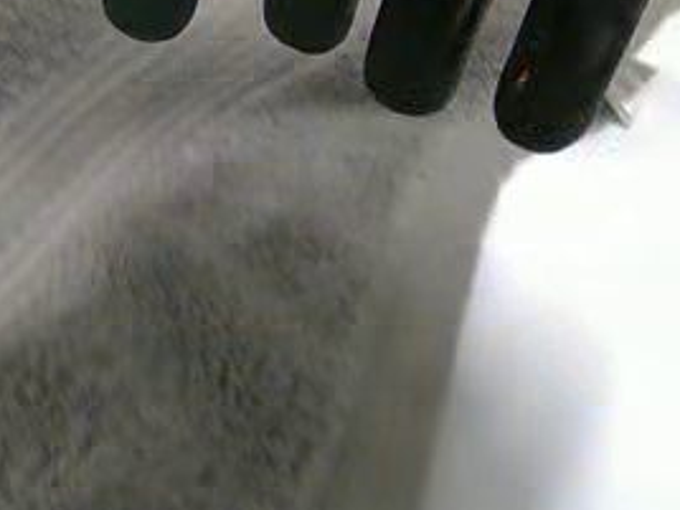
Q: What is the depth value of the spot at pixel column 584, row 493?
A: Approximately 12.5 inches.
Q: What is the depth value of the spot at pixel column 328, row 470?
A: Approximately 11.6 inches.
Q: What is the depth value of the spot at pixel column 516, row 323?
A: Approximately 14.1 inches.
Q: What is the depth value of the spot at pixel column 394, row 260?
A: Approximately 14.2 inches.
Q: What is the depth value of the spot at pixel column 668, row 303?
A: Approximately 15.1 inches.
